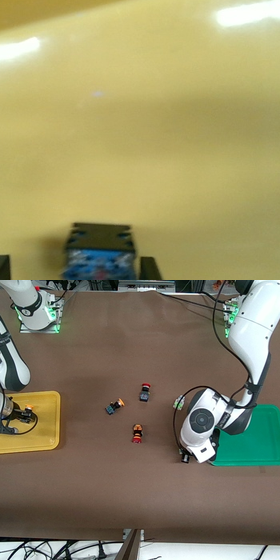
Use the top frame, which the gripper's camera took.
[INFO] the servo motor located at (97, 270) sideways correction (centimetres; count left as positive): -1.1
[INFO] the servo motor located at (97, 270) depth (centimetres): 15.1
